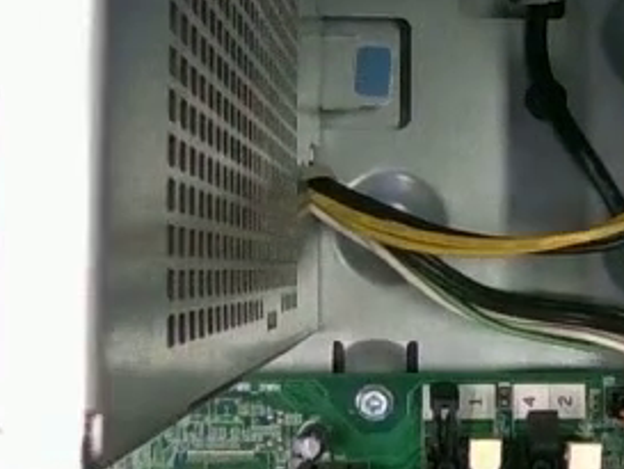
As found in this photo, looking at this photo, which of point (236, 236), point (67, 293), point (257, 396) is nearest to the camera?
point (67, 293)

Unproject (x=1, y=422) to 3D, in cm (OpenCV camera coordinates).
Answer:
(-2.2, 1.3, 6.7)

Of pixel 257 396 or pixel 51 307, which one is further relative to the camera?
pixel 257 396

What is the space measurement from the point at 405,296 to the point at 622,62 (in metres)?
0.078

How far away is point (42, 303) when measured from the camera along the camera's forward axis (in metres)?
0.067

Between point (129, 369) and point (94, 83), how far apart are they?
23 millimetres

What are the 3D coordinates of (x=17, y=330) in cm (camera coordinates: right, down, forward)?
(-2.1, 0.7, 6.7)

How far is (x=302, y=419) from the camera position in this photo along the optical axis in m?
0.207

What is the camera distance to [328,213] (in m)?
0.195

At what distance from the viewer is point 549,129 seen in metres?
0.213

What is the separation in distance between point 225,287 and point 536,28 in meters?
0.131

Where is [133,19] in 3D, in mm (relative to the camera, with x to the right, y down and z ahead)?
(-14, -18, 77)

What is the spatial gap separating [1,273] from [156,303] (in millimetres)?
18

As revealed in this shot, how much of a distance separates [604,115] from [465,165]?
0.036 meters

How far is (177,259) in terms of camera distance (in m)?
0.091

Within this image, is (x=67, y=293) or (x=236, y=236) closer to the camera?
(x=67, y=293)

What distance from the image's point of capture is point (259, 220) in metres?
0.139

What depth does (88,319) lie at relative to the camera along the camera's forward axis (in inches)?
2.65

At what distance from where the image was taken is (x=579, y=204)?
0.211m

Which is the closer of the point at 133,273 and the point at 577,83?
the point at 133,273

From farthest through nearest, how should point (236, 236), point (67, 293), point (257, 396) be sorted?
point (257, 396), point (236, 236), point (67, 293)

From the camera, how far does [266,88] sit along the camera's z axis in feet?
0.471
